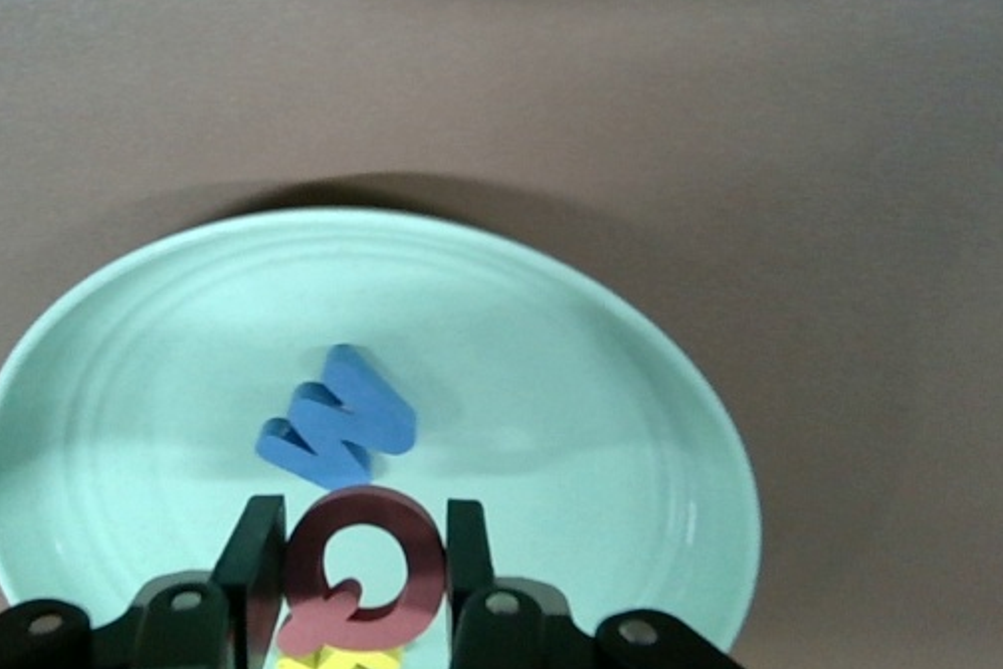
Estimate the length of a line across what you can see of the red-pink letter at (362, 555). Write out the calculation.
Physical span ≈ 3.2 cm
Opposite edges: (362, 486), (362, 650)
Span in the image = 650 − 486 = 164 px
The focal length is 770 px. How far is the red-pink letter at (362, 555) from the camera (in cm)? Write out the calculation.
Distance = focal length × physical span ÷ span in the image = 770 × 3.2 ÷ 164 = 15.0 cm
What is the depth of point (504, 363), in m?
0.196
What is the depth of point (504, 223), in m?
0.184
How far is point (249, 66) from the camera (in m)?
0.172
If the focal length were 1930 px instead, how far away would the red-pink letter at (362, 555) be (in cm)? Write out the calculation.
Distance = focal length × physical span ÷ span in the image = 1930 × 3.2 ÷ 164 = 37.7 cm
